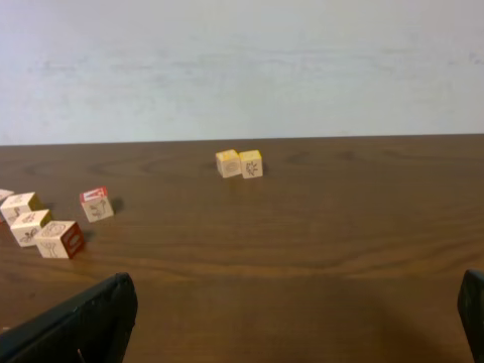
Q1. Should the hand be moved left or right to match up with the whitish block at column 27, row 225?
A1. Left!

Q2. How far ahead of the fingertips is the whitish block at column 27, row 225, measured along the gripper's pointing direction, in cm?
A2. Around 23.0 centimeters to go.

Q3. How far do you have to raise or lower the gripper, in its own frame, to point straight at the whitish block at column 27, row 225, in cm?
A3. Move the gripper 12.2 centimeters down.

